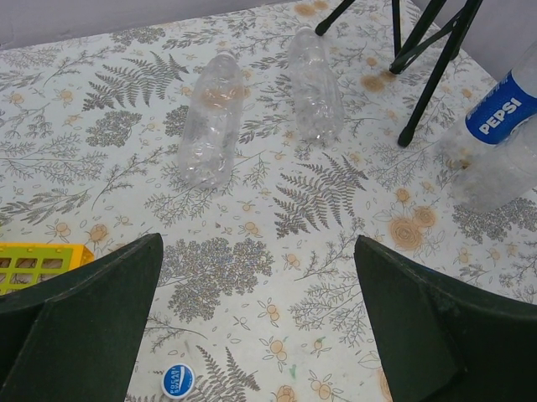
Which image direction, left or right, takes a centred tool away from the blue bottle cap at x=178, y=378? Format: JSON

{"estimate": "right"}

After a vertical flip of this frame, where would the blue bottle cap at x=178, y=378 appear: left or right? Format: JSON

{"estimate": "left"}

